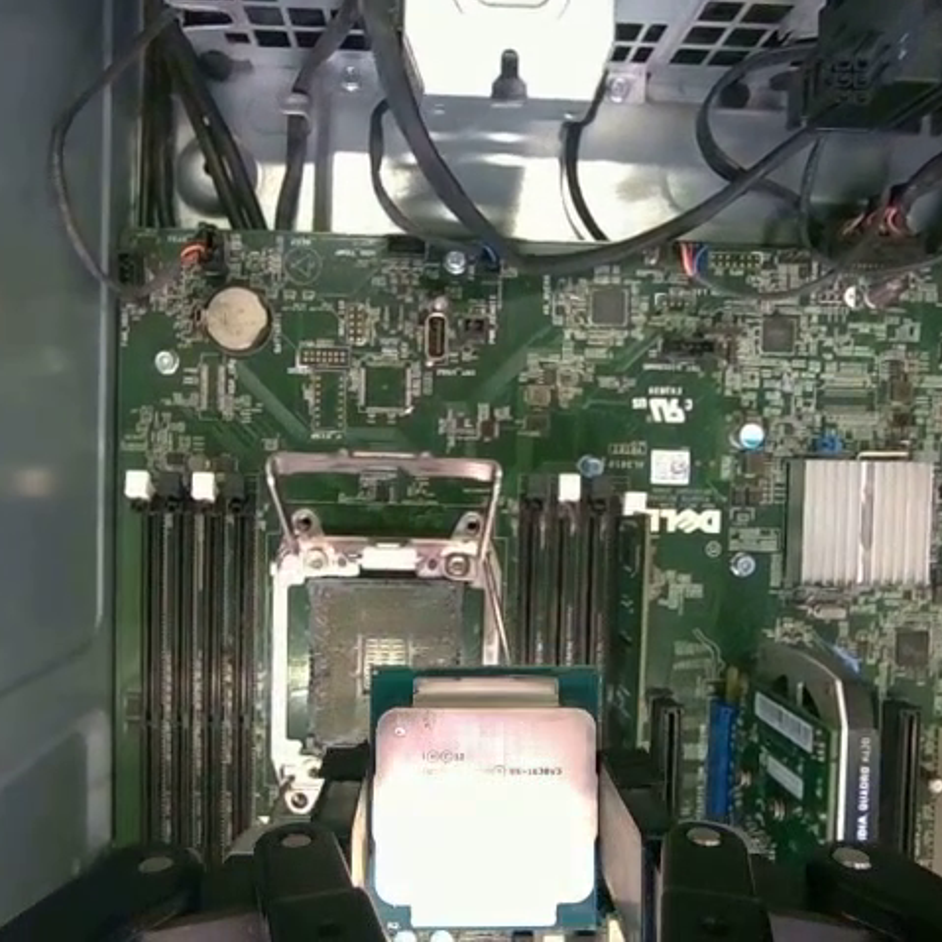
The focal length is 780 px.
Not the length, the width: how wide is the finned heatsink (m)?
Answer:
0.047 meters
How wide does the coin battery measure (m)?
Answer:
0.021 meters
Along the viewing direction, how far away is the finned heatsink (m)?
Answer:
0.258 meters
